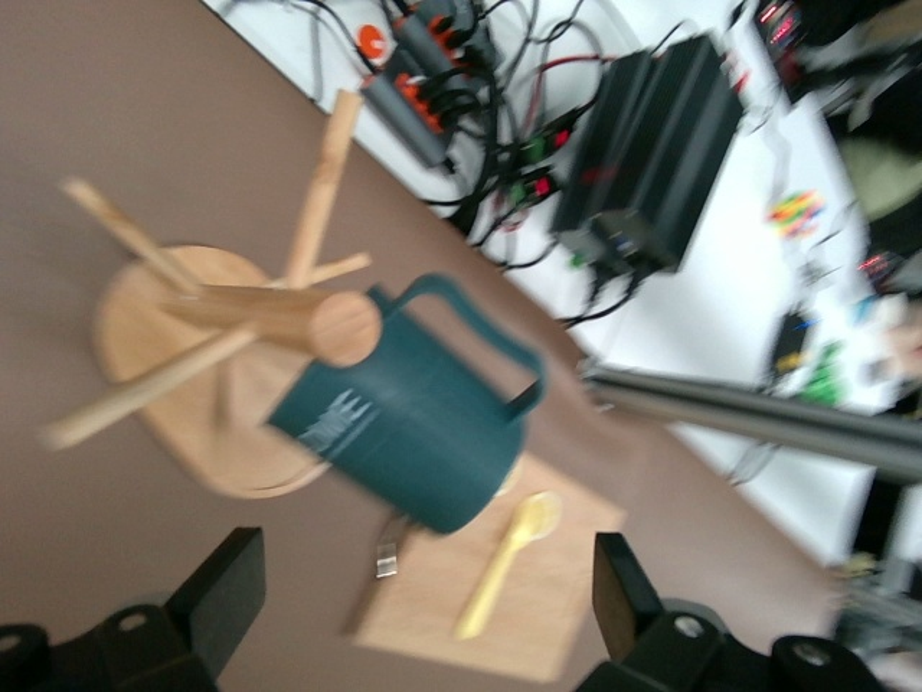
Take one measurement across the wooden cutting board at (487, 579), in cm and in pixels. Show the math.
True size ≈ 24.0 cm
Edges: (450, 662), (542, 461)
Apparent size = √((542 - 450)² + (662 - 461)²) = 221 px
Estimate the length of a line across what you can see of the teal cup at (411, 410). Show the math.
True size ≈ 9.1 cm
Edges: (362, 485), (478, 312)
Apparent size = √((478 - 362)² + (485 - 312)²) = 208 px
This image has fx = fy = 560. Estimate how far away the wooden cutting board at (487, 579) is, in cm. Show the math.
Depth = focal length · true size / apparent size = 560 · 24.0 / 221 = 60.8 cm
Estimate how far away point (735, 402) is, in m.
0.561
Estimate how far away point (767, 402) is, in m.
0.537
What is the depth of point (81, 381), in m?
0.381
